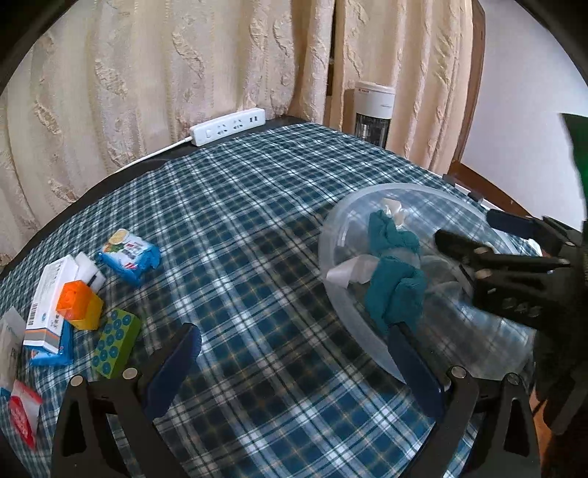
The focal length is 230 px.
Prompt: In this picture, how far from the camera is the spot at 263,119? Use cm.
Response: About 47.7 centimeters from the camera.

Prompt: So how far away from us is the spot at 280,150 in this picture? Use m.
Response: Estimated at 0.364 meters.

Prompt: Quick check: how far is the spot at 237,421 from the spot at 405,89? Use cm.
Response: I'd say 99.4 centimeters.

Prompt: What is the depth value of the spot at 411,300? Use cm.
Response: 12.4 centimeters or so.

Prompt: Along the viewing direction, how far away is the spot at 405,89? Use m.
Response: 0.600 meters or so.

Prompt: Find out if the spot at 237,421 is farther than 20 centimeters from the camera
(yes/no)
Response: No.

